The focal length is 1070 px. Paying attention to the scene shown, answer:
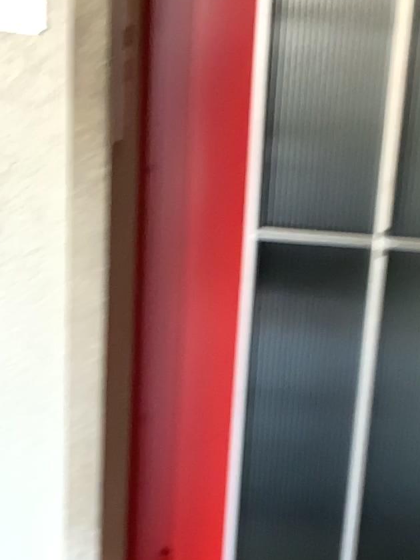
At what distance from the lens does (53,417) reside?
78.4 inches

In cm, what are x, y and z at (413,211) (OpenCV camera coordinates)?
(41, -14, 217)

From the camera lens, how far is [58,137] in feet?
6.22

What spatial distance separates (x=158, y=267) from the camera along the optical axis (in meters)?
2.19

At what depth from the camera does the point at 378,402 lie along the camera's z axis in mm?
2222

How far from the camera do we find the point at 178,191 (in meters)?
2.17

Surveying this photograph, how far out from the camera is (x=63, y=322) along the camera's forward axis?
6.39 ft

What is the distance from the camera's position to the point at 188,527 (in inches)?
90.3

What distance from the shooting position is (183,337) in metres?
2.22

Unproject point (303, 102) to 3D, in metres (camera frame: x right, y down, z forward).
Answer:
(0.19, -0.35, 2.17)

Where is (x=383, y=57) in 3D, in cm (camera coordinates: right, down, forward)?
(34, -43, 214)

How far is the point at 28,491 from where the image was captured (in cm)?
203
